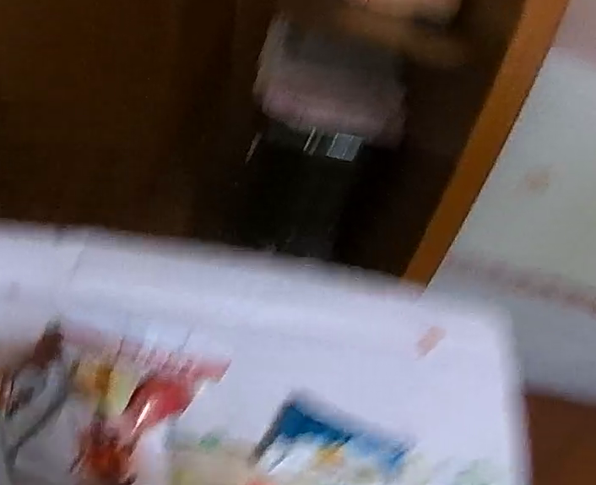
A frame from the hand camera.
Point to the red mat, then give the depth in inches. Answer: red mat not found
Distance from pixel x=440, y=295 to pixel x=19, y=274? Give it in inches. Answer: 30.7 inches
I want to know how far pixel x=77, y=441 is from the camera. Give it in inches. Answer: 8.7 inches
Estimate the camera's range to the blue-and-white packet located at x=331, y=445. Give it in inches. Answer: 10.5 inches
